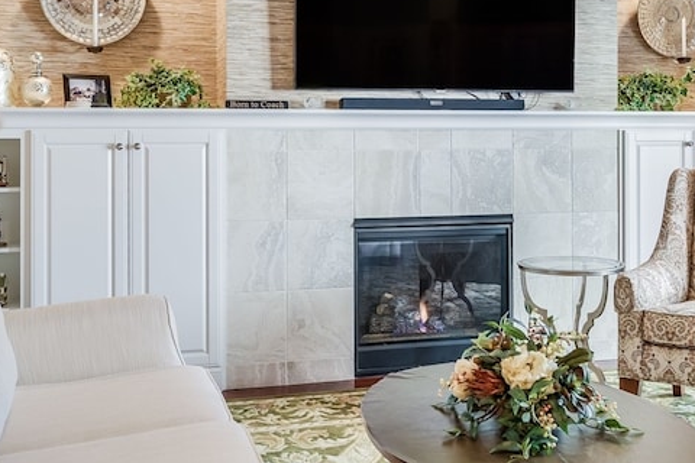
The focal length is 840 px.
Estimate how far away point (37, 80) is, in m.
3.895
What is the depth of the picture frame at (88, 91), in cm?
407.4
